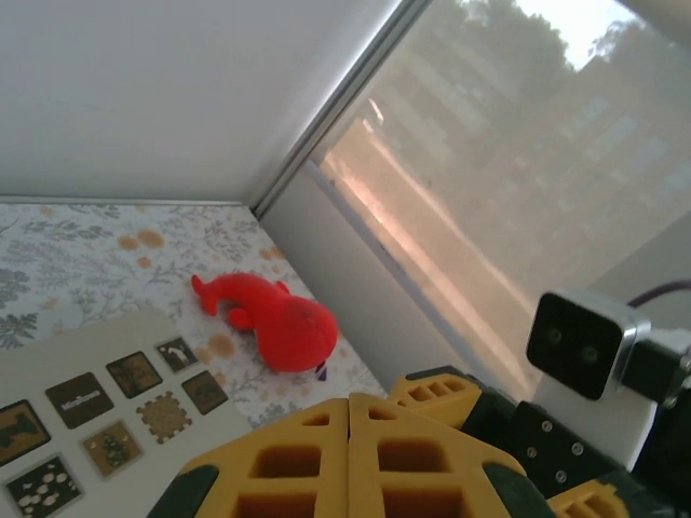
[INFO] the glazed panel located at (518, 194) distance to camera: 0.743 m
[INFO] 3D distance between the glazed panel located at (518, 194) and the point at (427, 193): 0.166 m
[INFO] the point at (512, 42) depth estimate: 0.714 m
[INFO] range to the point at (427, 193): 0.822 m
[INFO] depth to the point at (605, 359): 0.185 m
[INFO] 3D dist the point at (605, 359) to the point at (532, 455): 0.057 m
[INFO] depth order the point at (532, 455) vs the point at (383, 421) - farther: the point at (532, 455)
[INFO] farther from viewpoint the point at (366, 31) vs the point at (192, 467): the point at (366, 31)
